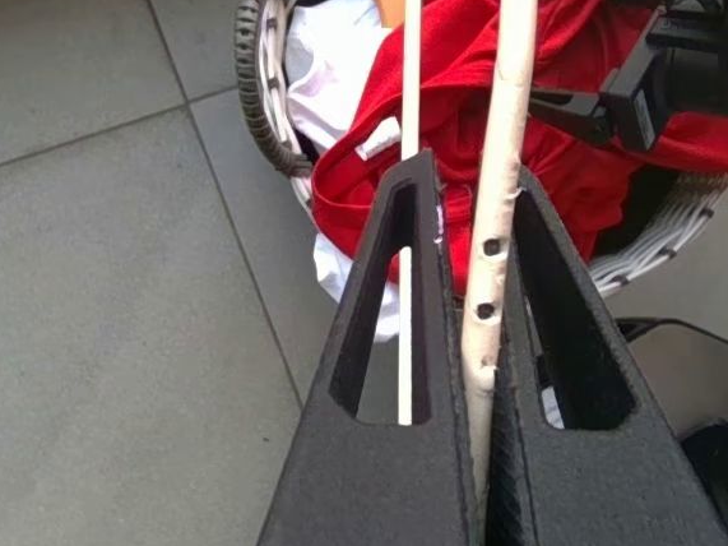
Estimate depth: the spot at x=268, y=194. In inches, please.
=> Approximately 34.1 inches.
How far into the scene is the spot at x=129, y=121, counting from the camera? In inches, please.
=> Approximately 32.7 inches.
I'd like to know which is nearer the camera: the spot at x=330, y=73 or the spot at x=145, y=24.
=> The spot at x=330, y=73.
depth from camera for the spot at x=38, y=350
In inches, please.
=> Approximately 32.0 inches.
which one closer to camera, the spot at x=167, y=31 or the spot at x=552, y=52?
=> The spot at x=552, y=52.
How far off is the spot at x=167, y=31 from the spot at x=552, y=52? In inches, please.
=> Approximately 18.7 inches.
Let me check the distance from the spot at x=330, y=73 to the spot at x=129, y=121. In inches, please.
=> Approximately 13.9 inches.
